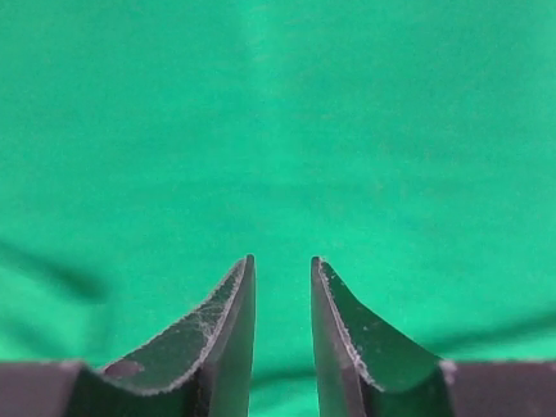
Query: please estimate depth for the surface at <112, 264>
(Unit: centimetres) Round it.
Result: ~22 cm.
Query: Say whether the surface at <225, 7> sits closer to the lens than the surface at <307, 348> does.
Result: Yep.
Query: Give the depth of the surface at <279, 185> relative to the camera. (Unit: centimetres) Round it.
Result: ~22 cm.
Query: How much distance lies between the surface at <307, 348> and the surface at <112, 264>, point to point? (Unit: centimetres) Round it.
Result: ~10 cm.
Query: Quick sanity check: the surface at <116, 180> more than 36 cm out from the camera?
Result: Nope.
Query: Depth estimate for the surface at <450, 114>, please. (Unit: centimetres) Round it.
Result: ~21 cm.
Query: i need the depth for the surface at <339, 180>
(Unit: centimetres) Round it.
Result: ~22 cm.
